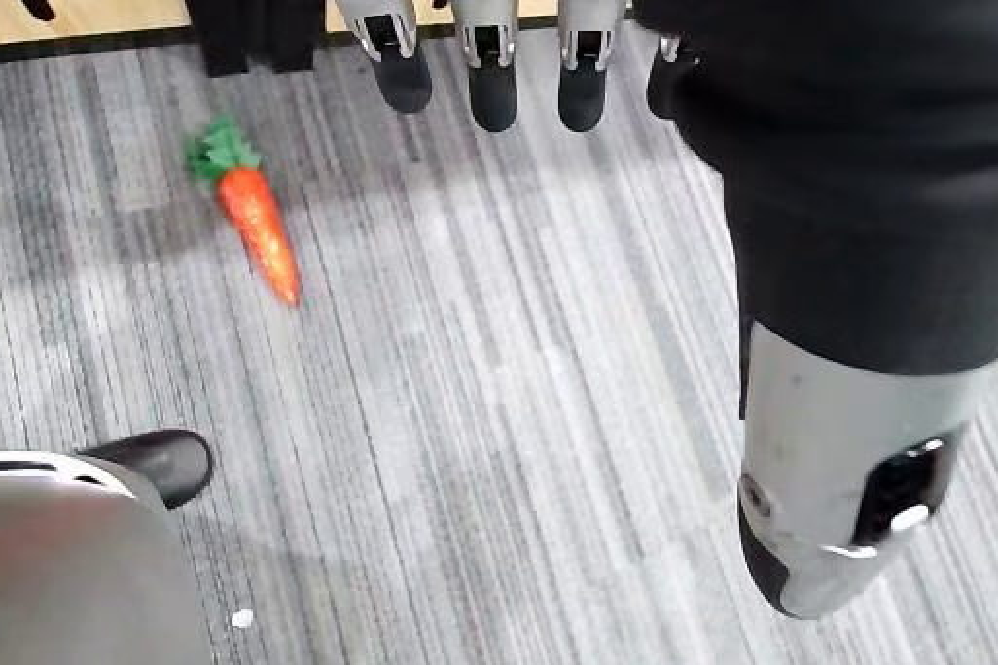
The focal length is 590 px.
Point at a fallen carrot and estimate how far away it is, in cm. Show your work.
Pixel: (259, 218)
Opposite edges: (202, 131), (299, 274)
Size in pixels = √((299 − 202)² + (274 − 131)²) = 173 px
Real size ≈ 17.7 cm
Distance from the camera = focal length × real size / size in pixels = 590 × 17.7 / 173 = 60.4 cm
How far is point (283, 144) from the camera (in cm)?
65.2
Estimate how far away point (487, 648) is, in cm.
57.5
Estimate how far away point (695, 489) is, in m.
0.685
